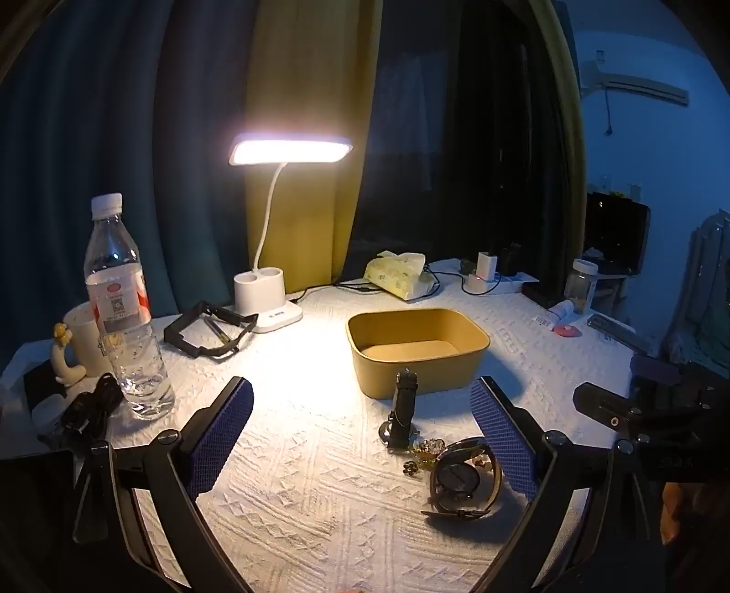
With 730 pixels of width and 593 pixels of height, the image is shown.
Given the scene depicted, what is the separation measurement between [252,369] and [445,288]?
45.5cm

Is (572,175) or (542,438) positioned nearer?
(542,438)

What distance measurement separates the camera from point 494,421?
0.289 feet

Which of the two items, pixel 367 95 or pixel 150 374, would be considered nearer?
pixel 150 374

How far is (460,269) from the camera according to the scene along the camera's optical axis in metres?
0.72

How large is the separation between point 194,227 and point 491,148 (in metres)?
1.15

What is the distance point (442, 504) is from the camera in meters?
0.17

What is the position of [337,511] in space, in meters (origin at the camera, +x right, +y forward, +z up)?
(-0.018, 0.166, -0.160)

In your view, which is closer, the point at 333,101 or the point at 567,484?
the point at 567,484

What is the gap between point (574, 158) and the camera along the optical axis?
753 millimetres

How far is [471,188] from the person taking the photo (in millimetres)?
966

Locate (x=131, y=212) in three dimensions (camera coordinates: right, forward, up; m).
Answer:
(-0.365, 0.318, 0.134)

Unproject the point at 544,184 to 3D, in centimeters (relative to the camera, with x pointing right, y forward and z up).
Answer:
(73.3, 88.7, 45.6)

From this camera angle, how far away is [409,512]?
166 mm

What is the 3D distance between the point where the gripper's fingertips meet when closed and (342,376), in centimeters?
20.9

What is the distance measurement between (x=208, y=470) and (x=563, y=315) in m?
0.58

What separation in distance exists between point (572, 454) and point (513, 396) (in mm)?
277

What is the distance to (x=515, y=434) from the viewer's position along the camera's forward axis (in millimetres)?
72

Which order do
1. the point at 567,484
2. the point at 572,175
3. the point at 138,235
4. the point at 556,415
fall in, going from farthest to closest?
the point at 572,175 > the point at 138,235 > the point at 556,415 > the point at 567,484

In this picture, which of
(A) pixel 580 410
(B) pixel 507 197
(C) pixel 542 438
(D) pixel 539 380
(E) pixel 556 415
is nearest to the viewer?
(C) pixel 542 438

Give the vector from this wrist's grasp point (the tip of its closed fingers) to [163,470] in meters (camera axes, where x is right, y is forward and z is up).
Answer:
(-0.052, -0.081, -0.011)

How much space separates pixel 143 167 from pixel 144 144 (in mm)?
38

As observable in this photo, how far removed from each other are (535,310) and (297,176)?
0.54 metres

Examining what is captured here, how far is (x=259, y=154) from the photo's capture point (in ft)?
0.86

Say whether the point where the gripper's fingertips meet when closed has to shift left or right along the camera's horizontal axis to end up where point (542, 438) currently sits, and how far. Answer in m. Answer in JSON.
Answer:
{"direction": "right", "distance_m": 0.055}

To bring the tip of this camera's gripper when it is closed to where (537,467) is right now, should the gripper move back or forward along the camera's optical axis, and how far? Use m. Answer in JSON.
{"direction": "back", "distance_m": 0.073}

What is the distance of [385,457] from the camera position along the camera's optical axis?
0.22 meters
